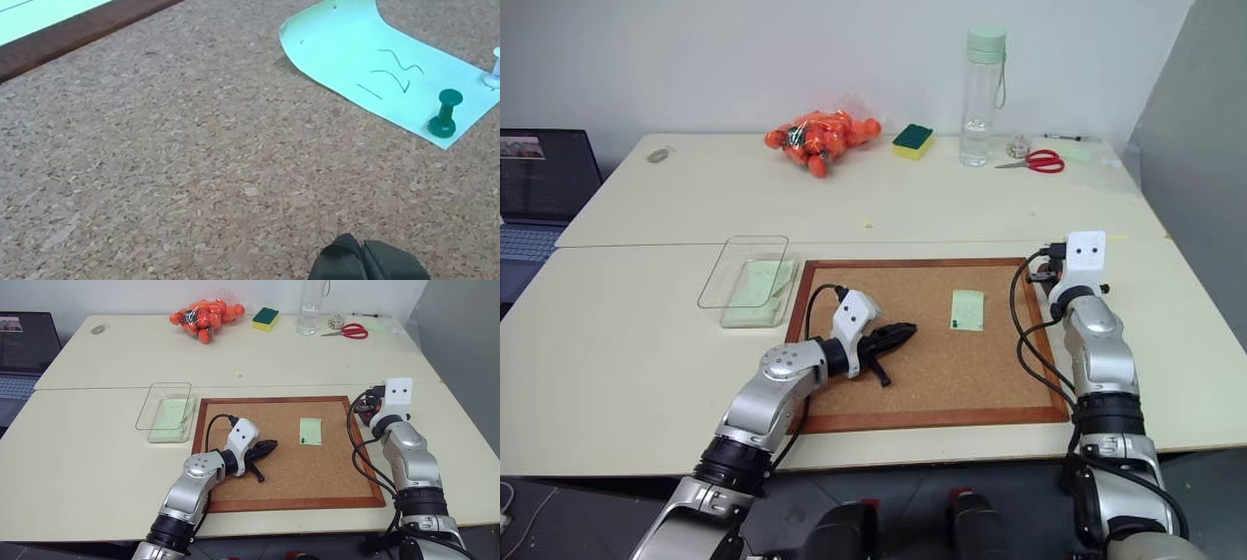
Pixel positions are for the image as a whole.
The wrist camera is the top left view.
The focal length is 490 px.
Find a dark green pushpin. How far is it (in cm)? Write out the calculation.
Location: (446, 113)
Edges: (439, 136), (450, 90)
Span in pixels = sqrt((450 - 439)**2 + (136 - 90)**2) = 47 px
True span ~ 1.4 cm
Distance = focal length * true span / span in pixels = 490 * 1.4 / 47 = 14.6 cm
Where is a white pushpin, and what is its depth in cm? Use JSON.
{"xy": [499, 66], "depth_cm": 16.5}
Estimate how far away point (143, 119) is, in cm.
14.7
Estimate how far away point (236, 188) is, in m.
0.129
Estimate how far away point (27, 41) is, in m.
0.172
